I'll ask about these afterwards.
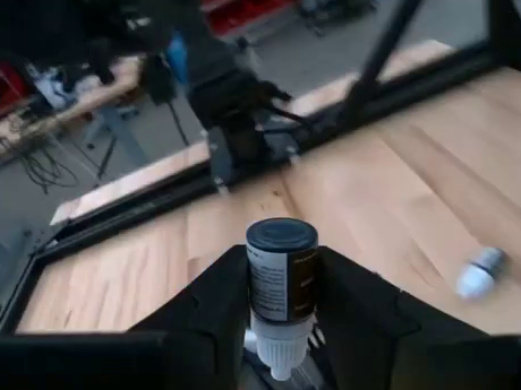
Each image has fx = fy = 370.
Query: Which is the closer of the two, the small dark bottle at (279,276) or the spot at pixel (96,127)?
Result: The small dark bottle at (279,276).
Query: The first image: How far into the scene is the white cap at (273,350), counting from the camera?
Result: 101 mm.
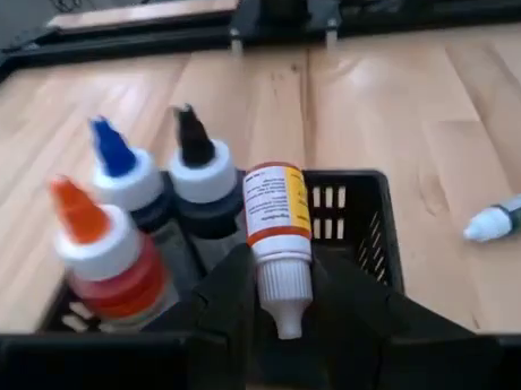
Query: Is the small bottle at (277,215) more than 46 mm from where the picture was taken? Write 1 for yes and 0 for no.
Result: 1
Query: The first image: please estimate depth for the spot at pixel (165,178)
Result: 581 mm.
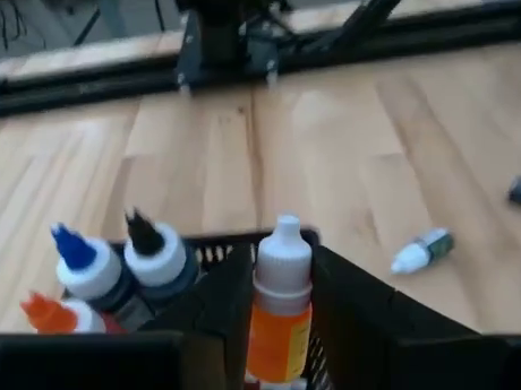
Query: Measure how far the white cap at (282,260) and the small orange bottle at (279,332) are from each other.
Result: 22 mm.
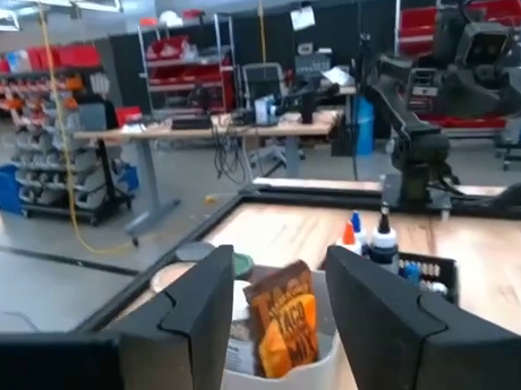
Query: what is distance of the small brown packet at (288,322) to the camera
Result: 326 mm.
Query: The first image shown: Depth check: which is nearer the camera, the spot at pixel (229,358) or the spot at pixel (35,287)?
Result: The spot at pixel (229,358).
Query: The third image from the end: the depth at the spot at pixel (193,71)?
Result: 412 mm.
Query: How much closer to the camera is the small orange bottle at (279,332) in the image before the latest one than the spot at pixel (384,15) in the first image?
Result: 3313 mm.
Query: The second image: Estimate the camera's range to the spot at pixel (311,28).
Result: 402 mm.
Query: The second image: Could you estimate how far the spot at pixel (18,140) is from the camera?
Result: 361 mm.
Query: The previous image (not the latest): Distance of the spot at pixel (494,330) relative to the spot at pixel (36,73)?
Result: 616 mm.
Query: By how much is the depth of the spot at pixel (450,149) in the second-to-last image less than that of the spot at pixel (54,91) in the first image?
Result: 1381 mm.
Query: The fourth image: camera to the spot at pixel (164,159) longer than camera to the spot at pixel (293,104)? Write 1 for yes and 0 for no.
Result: 1
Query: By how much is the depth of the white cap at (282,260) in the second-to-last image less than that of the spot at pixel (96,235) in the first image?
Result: 442 mm.
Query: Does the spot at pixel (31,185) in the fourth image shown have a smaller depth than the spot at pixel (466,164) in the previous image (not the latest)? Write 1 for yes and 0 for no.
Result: 0
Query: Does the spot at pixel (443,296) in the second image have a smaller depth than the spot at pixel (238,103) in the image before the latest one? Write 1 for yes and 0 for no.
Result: 1
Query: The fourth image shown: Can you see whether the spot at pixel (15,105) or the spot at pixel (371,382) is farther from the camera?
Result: The spot at pixel (15,105).
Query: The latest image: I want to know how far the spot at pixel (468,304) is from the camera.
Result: 453 mm.
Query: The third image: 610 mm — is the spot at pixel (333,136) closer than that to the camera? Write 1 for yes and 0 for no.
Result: 1
